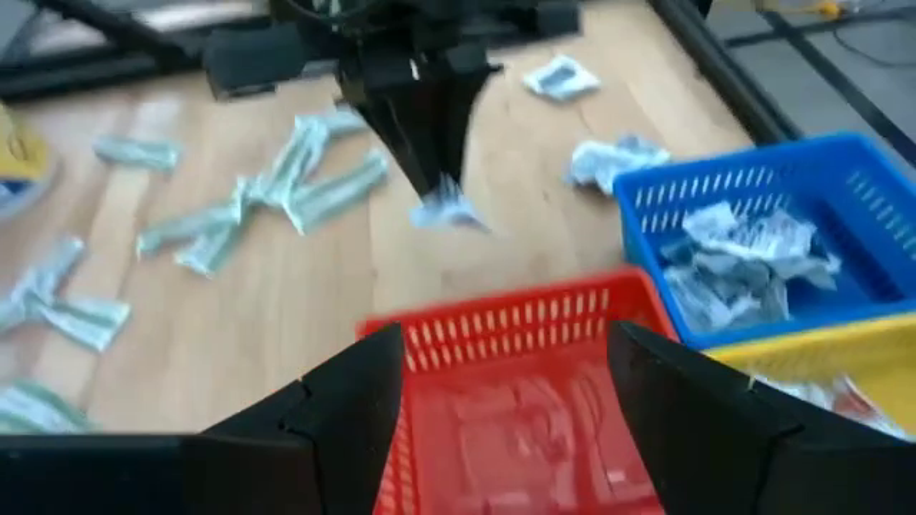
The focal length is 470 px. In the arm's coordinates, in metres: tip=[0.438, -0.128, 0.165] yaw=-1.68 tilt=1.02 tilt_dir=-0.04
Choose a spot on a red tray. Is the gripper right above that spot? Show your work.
Red tray: at (513, 445)
Spot straight below the gripper: (515, 489)
Error right in the picture ≈ 0.001 m
Error up in the picture ≈ 0.021 m
Picture right, in the arm's axes = (cos(yaw), sin(yaw)) = (cos(-1.68), sin(-1.68)) = (-0.109, -0.994)
Picture up, in the arm's axes = (-sin(yaw), cos(yaw)) = (0.994, -0.109)
Move = error right × picture right + error up × picture up = 0.001 × (-0.109, -0.994) + 0.021 × (0.994, -0.109) = (0.021, -0.003) m
Target = tip + move = (0.438, -0.128) + (0.021, -0.003) = (0.459, -0.131) m
Distance to move = √(0.021² + (-0.003)²) = 0.021 m
Lined up (within 0.02 m)? 0.021 ≥ 0.02, so no
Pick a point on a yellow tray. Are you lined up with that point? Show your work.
Yellow tray: at (863, 351)
Spot straight below the gripper: (515, 489)
Error right in the picture ≈ 0.173 m
Error up in the picture ≈ 0.049 m
Picture right, in the arm's axes = (cos(yaw), sin(yaw)) = (cos(-1.68), sin(-1.68)) = (-0.109, -0.994)
Picture up, in the arm's axes = (-sin(yaw), cos(yaw)) = (0.994, -0.109)
Move = error right × picture right + error up × picture up = 0.173 × (-0.109, -0.994) + 0.049 × (0.994, -0.109) = (0.030, -0.177) m
Target = tip + move = (0.438, -0.128) + (0.030, -0.177) = (0.468, -0.305) m
Distance to move = √(0.030² + (-0.177)²) = 0.180 m
Lined up (within 0.02 m)? 0.180 ≥ 0.02, so no
